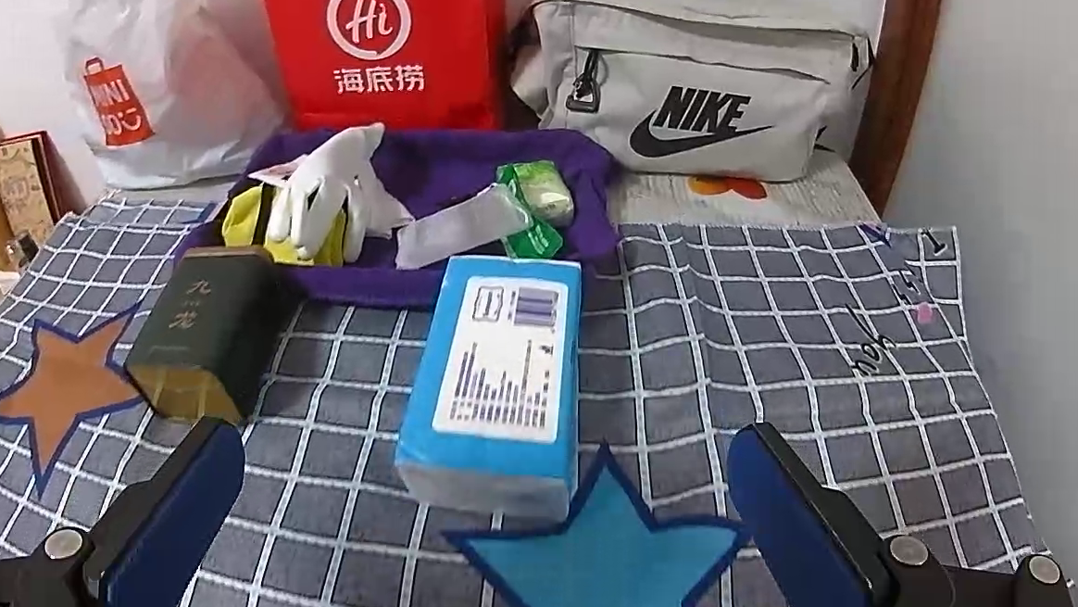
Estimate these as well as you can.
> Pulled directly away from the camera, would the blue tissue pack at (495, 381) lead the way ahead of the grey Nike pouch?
No
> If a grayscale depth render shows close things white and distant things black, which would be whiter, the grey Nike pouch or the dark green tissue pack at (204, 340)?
The dark green tissue pack
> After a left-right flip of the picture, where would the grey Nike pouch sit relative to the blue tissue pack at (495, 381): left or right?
Left
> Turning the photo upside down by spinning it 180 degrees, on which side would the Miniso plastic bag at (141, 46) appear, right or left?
Right
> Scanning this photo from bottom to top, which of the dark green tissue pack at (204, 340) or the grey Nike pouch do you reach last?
The grey Nike pouch
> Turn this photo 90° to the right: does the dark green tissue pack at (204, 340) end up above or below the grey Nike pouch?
Above
